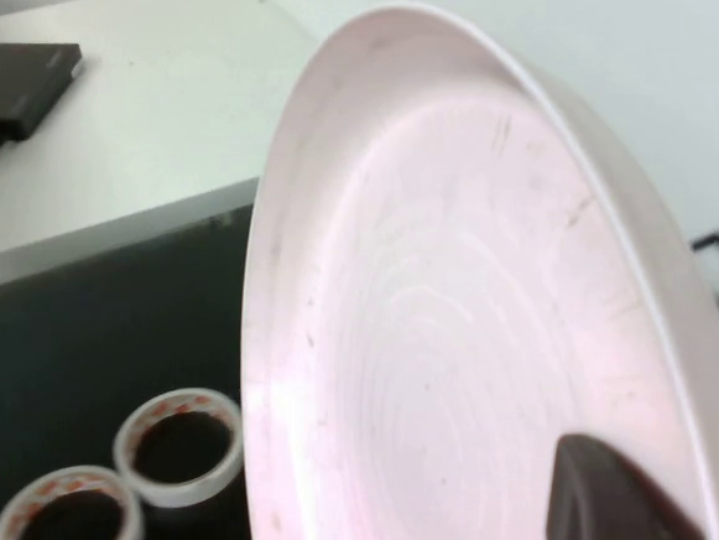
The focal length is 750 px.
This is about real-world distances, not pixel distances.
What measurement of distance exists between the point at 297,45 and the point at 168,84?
0.621ft

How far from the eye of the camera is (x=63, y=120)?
90.9 cm

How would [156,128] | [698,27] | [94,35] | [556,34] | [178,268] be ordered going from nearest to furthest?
[698,27] → [556,34] → [178,268] → [156,128] → [94,35]

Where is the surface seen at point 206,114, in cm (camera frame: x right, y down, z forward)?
(-18.7, -18.9, 91.7)

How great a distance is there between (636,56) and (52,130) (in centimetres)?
66.1

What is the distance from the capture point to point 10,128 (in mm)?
868

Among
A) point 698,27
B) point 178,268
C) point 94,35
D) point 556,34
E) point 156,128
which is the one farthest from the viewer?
point 94,35

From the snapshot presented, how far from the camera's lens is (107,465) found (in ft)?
1.81

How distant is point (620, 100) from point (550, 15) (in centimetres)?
9.2

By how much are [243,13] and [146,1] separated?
16.1 centimetres

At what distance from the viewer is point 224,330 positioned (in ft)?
2.14

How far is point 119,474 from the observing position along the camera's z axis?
0.54 meters

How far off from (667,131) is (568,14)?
0.393ft

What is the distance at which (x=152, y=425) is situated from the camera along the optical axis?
1.889 ft

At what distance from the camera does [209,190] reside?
80.3 centimetres

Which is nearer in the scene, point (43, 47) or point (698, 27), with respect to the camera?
point (698, 27)

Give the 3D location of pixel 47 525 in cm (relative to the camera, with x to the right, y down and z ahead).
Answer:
(-21.4, 17.6, 51.2)

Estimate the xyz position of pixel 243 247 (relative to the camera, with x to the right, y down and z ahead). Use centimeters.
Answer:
(-11.4, -2.3, 73.5)

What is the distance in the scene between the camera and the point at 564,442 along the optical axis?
0.11 m

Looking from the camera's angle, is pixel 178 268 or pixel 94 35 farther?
pixel 94 35

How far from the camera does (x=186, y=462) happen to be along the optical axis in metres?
0.55

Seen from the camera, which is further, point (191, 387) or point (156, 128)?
point (156, 128)

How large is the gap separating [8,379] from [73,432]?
8.6 cm
